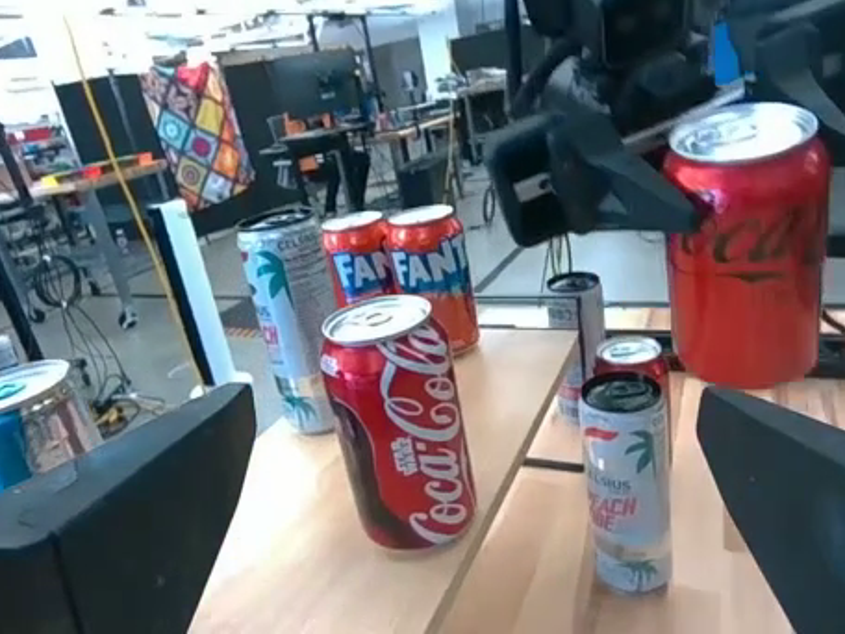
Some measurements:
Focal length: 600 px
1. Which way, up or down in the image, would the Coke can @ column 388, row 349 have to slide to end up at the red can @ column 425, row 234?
up
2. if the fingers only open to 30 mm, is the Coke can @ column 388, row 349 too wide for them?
yes
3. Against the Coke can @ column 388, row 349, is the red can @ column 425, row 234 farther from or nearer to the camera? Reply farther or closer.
farther
